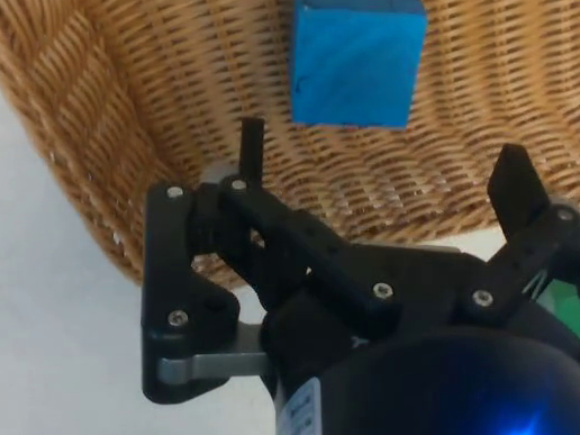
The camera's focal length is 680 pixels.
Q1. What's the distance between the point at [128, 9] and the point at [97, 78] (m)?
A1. ~0.034 m

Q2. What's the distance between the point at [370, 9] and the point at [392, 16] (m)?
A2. ~0.009 m

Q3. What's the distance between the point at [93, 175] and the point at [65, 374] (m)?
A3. ~0.231 m

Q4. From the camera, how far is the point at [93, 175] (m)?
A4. ~0.315 m

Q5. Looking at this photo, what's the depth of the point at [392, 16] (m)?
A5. ~0.265 m

